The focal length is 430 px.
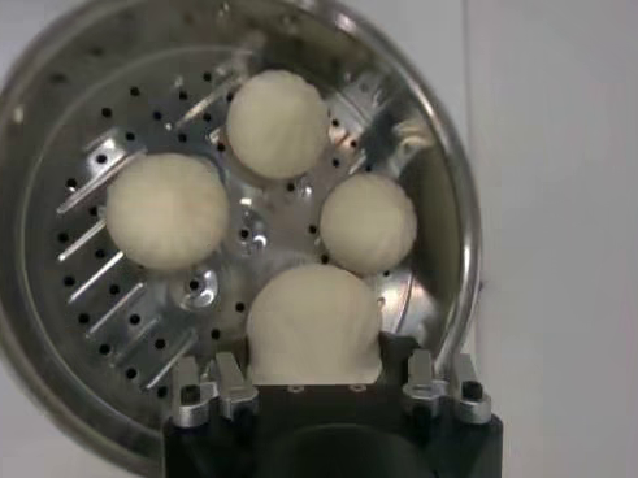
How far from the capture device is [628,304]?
490 mm

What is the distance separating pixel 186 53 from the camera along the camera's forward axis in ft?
1.022

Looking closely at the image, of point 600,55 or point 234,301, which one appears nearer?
point 234,301

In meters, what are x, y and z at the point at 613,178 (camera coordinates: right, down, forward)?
(0.338, -0.069, 0.507)

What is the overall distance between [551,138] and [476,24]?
21.7 centimetres

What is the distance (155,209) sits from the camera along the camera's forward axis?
23.5cm

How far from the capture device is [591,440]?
1.514ft

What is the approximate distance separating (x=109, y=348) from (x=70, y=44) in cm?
17.8

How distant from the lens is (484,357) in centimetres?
52.4

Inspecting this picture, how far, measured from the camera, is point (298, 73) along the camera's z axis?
0.341m

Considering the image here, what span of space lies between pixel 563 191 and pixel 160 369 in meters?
0.472

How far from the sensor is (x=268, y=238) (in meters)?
0.314

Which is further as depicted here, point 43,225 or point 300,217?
point 300,217

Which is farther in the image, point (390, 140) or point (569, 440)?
point (569, 440)

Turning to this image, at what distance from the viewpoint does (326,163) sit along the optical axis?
341 mm

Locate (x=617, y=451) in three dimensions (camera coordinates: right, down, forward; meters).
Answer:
(0.316, 0.225, 0.462)

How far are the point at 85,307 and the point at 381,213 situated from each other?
0.669ft
